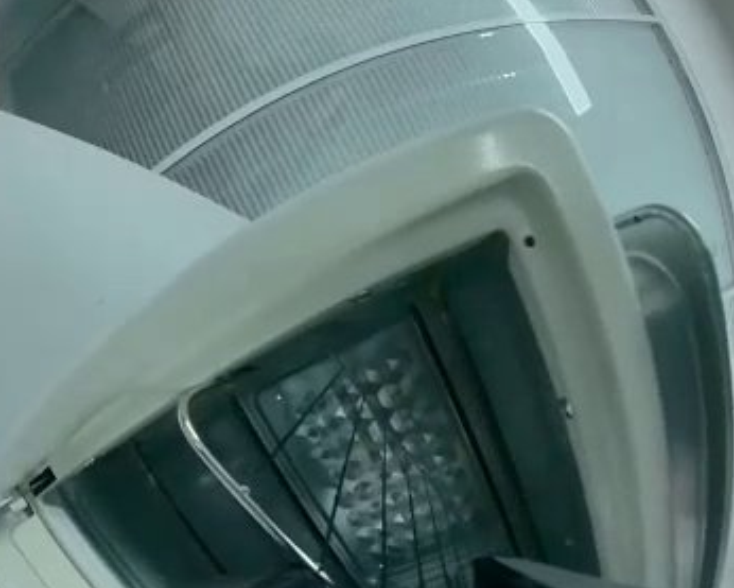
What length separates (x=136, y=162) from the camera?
2.925 feet

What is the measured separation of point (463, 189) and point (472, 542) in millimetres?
390

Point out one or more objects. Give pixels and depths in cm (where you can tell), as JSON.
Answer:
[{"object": "rack", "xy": [319, 574]}, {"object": "oven", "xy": [402, 234], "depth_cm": 7.9}]

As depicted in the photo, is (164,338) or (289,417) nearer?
(164,338)

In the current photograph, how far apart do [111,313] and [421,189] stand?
288 millimetres

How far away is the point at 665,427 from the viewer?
68 millimetres

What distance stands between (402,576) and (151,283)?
45.2 centimetres

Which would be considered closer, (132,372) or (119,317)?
(132,372)

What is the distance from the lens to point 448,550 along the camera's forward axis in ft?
0.943

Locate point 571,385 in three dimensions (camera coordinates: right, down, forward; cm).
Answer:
(6.0, 2.4, 8.1)

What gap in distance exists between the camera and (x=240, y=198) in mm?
886

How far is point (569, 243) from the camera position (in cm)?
7.7

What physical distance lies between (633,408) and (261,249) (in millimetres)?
109

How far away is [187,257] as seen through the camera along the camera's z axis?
1.437ft

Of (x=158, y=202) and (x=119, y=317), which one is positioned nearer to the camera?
(x=119, y=317)

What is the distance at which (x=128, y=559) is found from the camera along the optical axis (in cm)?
10.0

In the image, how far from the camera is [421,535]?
29.4cm

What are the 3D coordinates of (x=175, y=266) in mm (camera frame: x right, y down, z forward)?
(-244, -46, 394)
